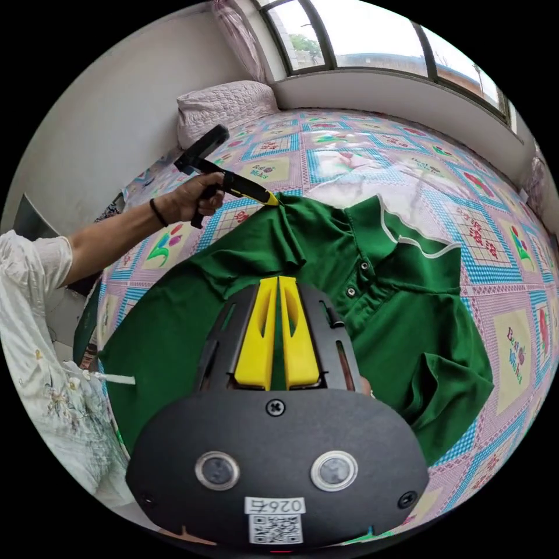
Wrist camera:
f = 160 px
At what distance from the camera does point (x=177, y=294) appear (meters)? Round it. 0.27
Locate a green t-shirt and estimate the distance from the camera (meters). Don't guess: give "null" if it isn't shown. (x=372, y=326), 0.17 metres
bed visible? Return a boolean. True
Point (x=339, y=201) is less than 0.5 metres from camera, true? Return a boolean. True
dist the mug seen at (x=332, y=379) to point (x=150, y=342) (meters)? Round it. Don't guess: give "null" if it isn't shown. null
